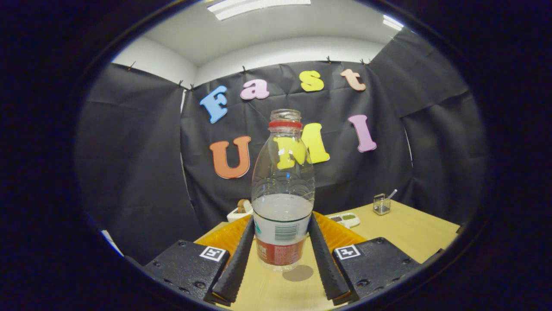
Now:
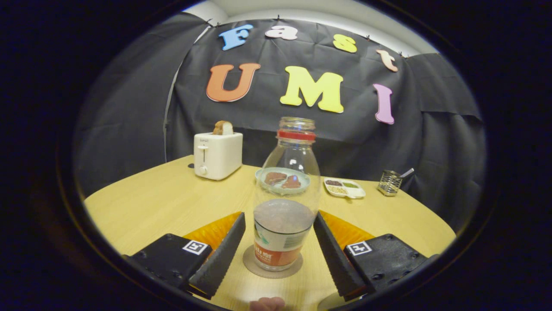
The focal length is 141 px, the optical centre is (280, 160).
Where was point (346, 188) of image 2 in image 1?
[345, 221]
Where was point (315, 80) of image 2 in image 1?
[298, 138]
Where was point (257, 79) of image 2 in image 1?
[252, 152]
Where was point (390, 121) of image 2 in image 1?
[373, 146]
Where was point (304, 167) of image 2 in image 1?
moved
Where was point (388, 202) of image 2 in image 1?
[382, 220]
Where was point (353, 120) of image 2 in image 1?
[340, 161]
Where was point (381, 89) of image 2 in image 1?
[357, 119]
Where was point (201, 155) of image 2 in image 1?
hidden
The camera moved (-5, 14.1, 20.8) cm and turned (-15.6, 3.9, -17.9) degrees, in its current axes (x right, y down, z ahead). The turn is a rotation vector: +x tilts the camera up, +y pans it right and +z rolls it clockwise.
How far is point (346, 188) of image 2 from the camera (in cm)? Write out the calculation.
Same point in image 1: (345, 221)
Lens distortion: too large to triangulate
Depth ≈ 47.2 cm
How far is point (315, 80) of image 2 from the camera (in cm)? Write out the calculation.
Same point in image 1: (298, 138)
Lens distortion: too large to triangulate
Depth ≈ 64.4 cm
